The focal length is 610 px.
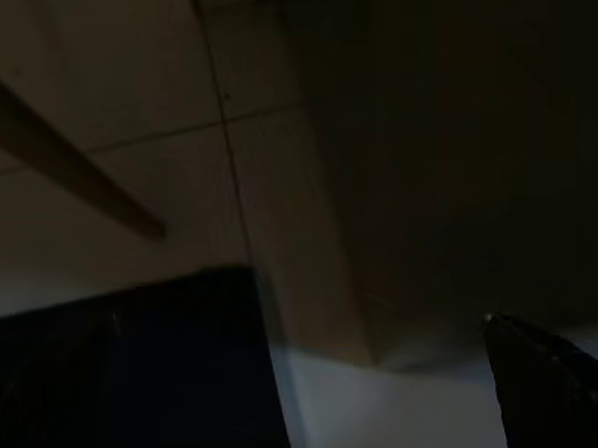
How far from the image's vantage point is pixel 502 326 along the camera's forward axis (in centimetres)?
10.5

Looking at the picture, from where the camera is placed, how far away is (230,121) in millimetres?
656

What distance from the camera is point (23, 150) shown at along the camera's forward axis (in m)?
0.35

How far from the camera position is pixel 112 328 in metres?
0.10
